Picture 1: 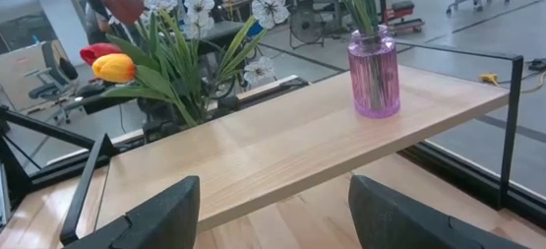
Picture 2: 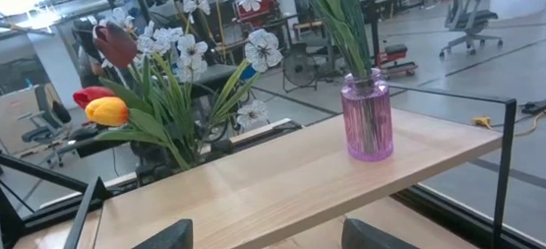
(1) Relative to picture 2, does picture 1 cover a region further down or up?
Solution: down
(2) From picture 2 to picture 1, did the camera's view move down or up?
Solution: down
